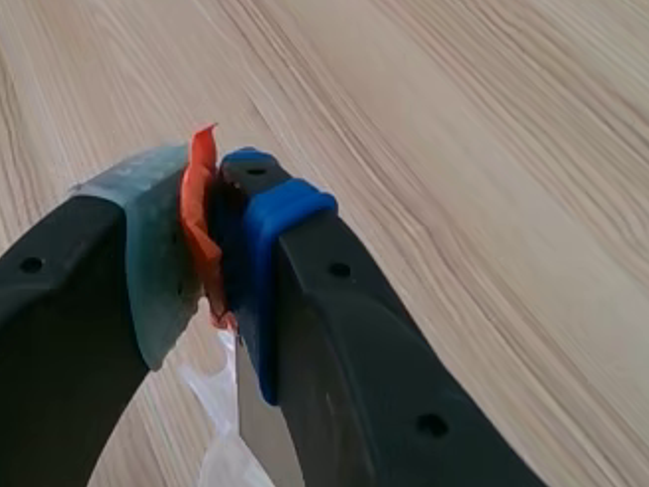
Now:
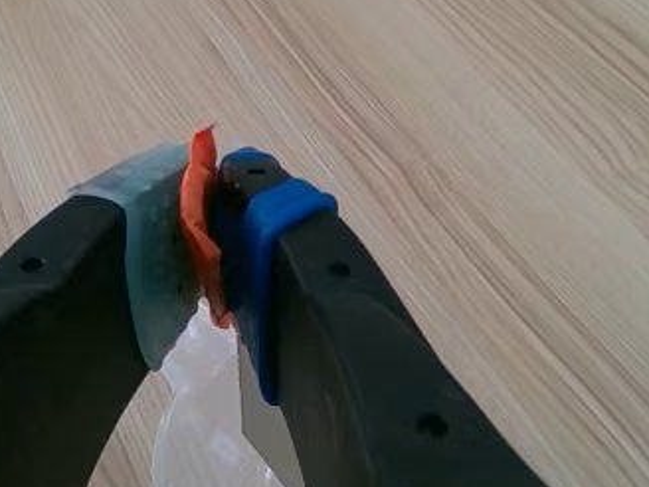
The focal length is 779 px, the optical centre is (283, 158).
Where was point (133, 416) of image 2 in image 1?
[172, 447]
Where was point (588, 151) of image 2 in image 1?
[601, 222]
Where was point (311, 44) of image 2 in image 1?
[347, 111]
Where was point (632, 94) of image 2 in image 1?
[643, 170]
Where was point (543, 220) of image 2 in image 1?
[557, 285]
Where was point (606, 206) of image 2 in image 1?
[616, 274]
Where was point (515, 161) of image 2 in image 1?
[533, 228]
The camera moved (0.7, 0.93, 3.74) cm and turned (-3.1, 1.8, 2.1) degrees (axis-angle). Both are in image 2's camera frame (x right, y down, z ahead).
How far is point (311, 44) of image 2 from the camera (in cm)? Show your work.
In image 1: (347, 111)
Lens distortion: small
Corrected for the turn = (347, 111) rotated by (3.1, -1.8, -2.1) degrees = (320, 67)
Shift in y = 67 - 44 = 23 px
Pixels from centre = 67 - 158 = -91 px
Depth = (focal length · move down - pixels from centre · move ahead) / shift = (779 · 0.93 - (-91) · 3.74) / 23 = (724.47 - (-340.34)) / 23 = 1064.81 / 23 = 46.3 cm
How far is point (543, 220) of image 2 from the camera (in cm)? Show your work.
In image 1: (557, 285)
Lens distortion: small
Corrected for the turn = (557, 285) rotated by (3.1, -1.8, -2.1) degrees = (532, 232)
Shift in y = 232 - 220 = 12 px
Pixels from centre = 232 - 158 = 74 px
Depth = (focal length · move down - pixels from centre · move ahead) / shift = (779 · 0.93 - 74 · 3.74) / 12 = (724.47 - 276.76) / 12 = 447.71 / 12 = 37.3 cm
